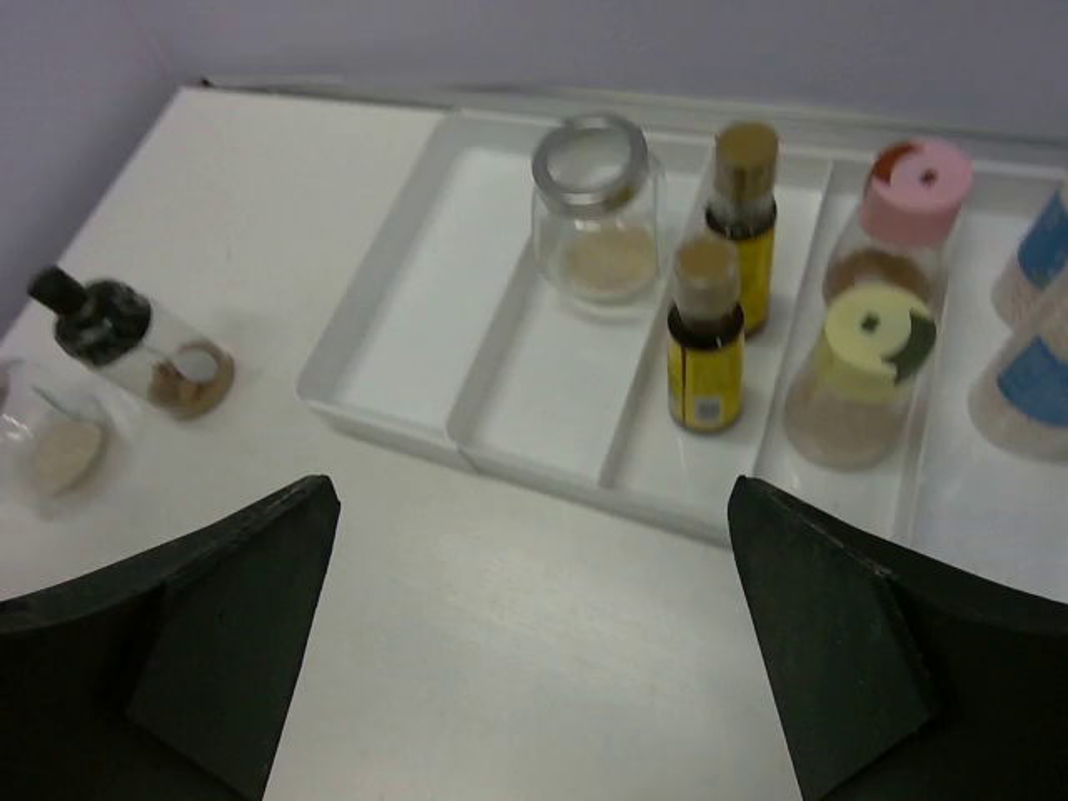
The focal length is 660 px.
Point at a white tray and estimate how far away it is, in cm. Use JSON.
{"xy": [454, 359], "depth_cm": 47.1}
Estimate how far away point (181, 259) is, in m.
0.587
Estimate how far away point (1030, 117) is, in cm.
45.4
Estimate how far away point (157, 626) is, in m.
0.083
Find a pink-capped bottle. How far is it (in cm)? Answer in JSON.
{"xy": [891, 242], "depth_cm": 34.0}
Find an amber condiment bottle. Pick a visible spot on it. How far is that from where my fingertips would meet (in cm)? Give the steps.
Where the fingertips would meet: pixel (528, 490), depth ~ 14.9 cm
Amber condiment bottle: pixel (706, 321), depth ~ 30.2 cm
Ahead = object depth - fingertip depth = 30.2 - 14.9 = 15.3 cm
Right of the fingertips ~ 8.2 cm
Down from the fingertips ~ -5.6 cm
Total distance = sqrt(ahead**2 + right**2 + down**2) = sqrt(15.3**2 + 8.2**2 + (-5.6)**2) = 18.2 cm
